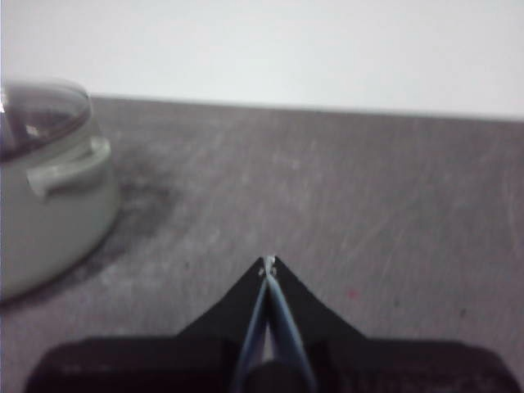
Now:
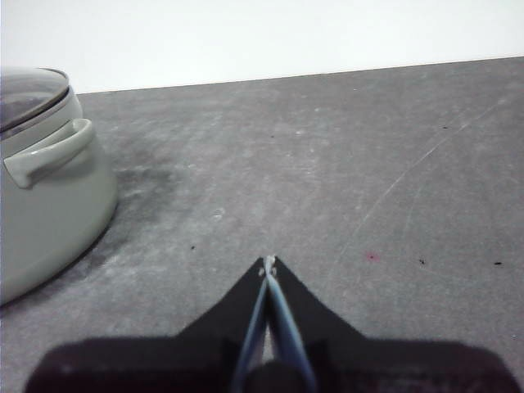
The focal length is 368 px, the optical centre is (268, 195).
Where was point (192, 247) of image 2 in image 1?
[187, 265]
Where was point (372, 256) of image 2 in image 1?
[352, 293]
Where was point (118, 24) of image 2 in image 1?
[132, 36]
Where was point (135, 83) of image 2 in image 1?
[141, 93]
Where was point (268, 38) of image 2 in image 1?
[274, 70]
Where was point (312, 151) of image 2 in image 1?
[306, 184]
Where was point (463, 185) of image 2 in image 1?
[440, 235]
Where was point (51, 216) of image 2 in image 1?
[62, 223]
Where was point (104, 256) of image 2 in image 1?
[102, 265]
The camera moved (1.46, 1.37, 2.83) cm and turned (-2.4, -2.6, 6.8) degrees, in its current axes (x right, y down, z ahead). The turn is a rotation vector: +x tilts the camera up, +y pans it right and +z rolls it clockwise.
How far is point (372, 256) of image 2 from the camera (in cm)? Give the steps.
Match in image 1: (352, 293)
Lens distortion: small
With the camera's turn undone = (352, 293) rotated by (2.4, 2.6, -6.8) degrees = (379, 266)
Shift in y = 266 - 256 = 10 px
Pixels from centre = 266 - 195 = 71 px
Depth = (focal length · move down - pixels from centre · move ahead) / shift = (368 · 1.37 - 71 · 2.83) / 10 = (504.16 - 200.93) / 10 = 303.23 / 10 = 30.3 cm
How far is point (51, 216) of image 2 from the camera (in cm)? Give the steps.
Match in image 1: (62, 223)
Lens distortion: small
With the camera's turn undone = (62, 223) rotated by (2.4, 2.6, -6.8) degrees = (88, 230)
Shift in x = 88 - 51 = 37 px
Pixels from centre = 88 - 268 = -180 px
Depth = (focal length · move right - pixels from centre · move ahead) / shift = (368 · 1.46 - (-180) · 2.83) / 37 = (537.28 - (-509.4)) / 37 = 1046.68 / 37 = 28.3 cm
